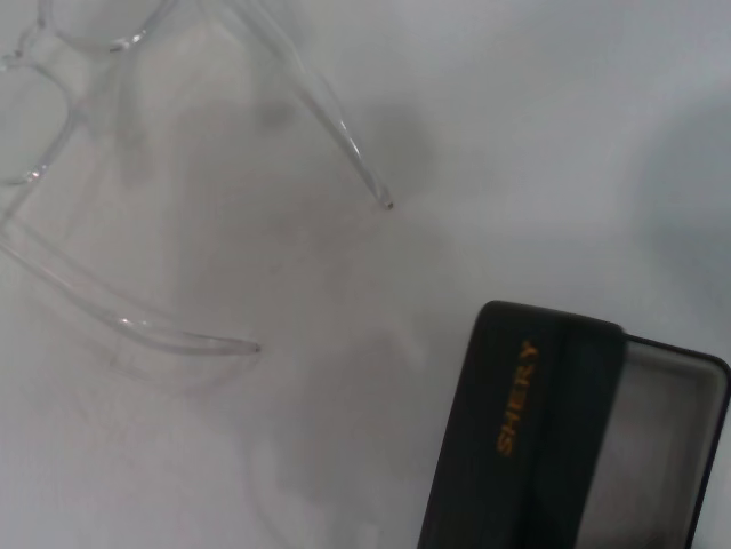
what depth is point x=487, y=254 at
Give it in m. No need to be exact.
Maybe 0.26 m.
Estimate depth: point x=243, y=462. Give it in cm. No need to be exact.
It's about 29 cm away.
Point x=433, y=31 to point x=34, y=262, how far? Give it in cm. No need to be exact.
roughly 21 cm
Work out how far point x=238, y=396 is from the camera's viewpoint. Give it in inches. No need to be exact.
Point x=238, y=396 sits about 11 in away.
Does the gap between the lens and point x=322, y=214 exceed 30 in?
No.
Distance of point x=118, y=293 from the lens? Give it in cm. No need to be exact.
Roughly 31 cm.
